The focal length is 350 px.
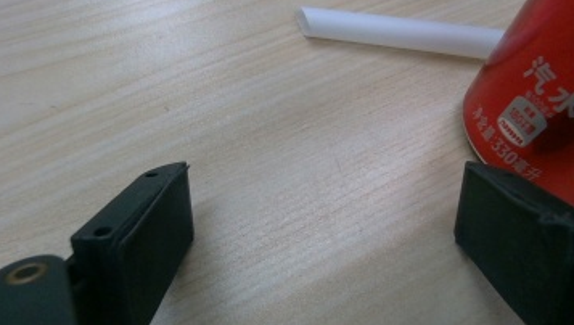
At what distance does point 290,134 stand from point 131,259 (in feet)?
0.23

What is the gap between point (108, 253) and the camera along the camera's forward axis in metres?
0.06

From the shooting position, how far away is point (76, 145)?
0.384ft

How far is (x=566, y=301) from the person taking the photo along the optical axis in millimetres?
60

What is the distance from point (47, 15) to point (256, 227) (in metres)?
0.13

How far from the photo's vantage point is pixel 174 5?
0.496 ft

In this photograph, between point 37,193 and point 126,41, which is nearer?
point 37,193

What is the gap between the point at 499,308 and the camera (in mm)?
92

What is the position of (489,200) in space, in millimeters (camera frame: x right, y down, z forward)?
(45, 8, 76)

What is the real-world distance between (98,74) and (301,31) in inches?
3.17

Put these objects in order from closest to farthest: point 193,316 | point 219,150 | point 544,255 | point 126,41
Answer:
point 544,255 < point 193,316 < point 219,150 < point 126,41

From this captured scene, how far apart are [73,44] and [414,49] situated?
136 millimetres

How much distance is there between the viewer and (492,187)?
7.4 centimetres

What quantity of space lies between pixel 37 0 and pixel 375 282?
0.18 metres

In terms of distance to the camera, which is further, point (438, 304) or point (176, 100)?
point (176, 100)

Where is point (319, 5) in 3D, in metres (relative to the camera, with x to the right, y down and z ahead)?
(0.014, -0.069, 0.151)

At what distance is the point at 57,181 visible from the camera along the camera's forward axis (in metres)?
0.11

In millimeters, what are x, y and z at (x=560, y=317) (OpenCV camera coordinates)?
(49, 28, 61)

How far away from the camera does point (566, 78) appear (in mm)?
75

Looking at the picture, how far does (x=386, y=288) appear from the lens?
94mm

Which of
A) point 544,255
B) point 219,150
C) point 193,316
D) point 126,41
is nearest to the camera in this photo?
point 544,255

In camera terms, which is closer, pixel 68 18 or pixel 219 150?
pixel 219 150

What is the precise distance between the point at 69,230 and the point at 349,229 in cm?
8.2
